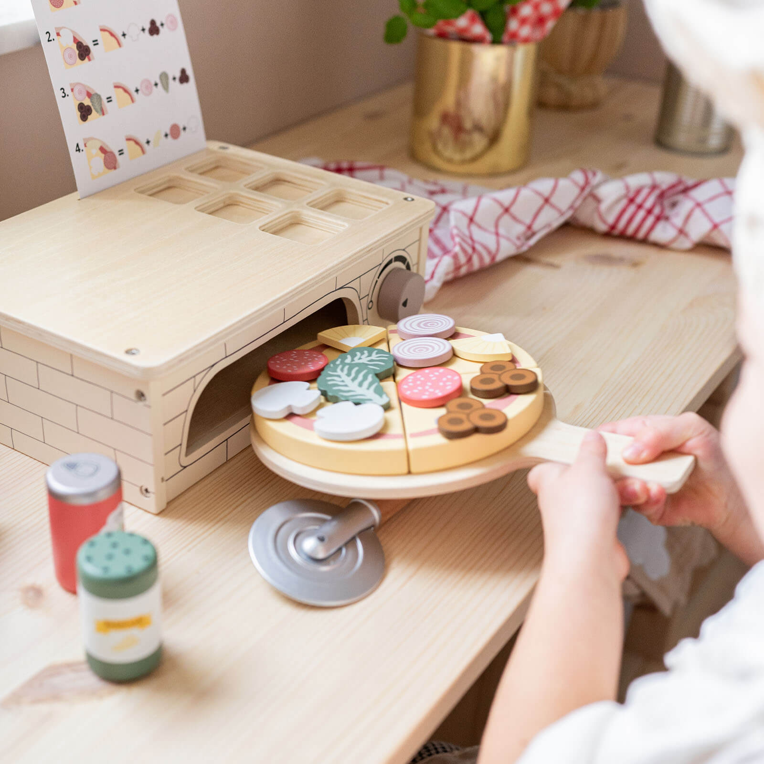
| more distant: the red and white checkered tea towel at <549, 208> or the red toy can at <80, 507> | The red and white checkered tea towel |
| distance camera to the green spice shaker jar | 62.1 centimeters |
| the green spice shaker jar span | 6.8 centimeters |
| the green spice shaker jar width across | 3.7 centimeters |
| approx. length of the red toy can at <80, 507> | 6.6 centimeters |
